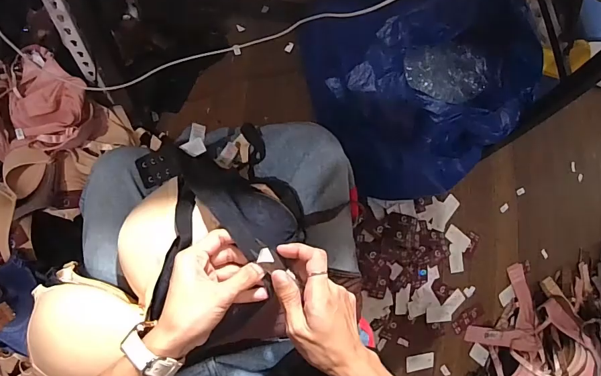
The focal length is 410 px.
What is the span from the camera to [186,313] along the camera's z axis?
318mm

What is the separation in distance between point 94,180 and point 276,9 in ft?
2.27

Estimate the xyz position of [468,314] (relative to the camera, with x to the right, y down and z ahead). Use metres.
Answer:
(0.412, 0.307, 0.904)

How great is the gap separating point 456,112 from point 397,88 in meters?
0.11

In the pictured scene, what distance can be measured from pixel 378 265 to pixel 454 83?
420mm

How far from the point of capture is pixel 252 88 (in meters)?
0.94

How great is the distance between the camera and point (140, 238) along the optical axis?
0.42m

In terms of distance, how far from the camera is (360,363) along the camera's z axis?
0.35 meters

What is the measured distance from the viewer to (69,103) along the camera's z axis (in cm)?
70.0

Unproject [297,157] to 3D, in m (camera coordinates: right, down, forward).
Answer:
(-0.003, -0.039, 0.529)

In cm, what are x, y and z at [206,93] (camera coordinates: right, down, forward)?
(-21.7, -21.8, 92.0)

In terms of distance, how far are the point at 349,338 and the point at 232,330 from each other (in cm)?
13.6

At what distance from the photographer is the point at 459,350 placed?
88.0cm

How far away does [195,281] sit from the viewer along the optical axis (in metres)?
0.34

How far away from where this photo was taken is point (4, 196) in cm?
60.5

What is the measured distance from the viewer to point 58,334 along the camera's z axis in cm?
35.6
